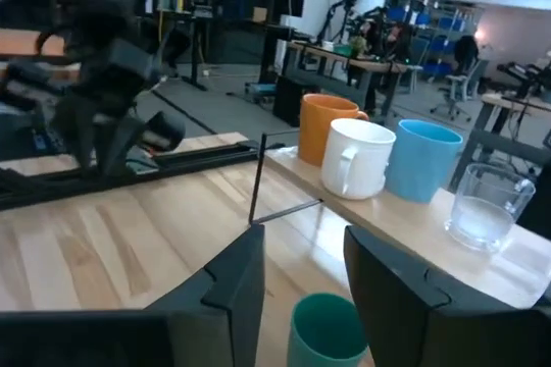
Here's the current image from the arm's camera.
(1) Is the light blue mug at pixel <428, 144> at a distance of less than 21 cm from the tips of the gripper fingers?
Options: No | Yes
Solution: No
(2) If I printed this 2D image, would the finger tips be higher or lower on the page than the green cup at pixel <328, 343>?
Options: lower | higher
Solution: higher
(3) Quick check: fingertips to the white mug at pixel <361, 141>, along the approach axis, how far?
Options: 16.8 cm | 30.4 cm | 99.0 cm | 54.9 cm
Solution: 30.4 cm
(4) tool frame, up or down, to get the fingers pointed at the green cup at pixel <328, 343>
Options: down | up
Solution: down
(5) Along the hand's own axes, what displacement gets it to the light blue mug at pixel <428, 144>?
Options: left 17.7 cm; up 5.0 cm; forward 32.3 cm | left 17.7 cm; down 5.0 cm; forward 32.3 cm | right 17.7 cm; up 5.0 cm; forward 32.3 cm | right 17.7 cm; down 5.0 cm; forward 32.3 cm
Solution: right 17.7 cm; down 5.0 cm; forward 32.3 cm
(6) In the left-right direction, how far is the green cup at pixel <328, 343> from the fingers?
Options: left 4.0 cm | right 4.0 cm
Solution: right 4.0 cm
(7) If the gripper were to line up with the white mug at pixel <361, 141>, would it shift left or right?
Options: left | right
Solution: right
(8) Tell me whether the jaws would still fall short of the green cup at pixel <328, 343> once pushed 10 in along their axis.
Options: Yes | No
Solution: No
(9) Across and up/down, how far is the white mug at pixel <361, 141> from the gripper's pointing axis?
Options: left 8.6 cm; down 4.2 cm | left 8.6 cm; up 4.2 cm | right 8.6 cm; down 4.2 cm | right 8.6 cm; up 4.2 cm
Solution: right 8.6 cm; down 4.2 cm
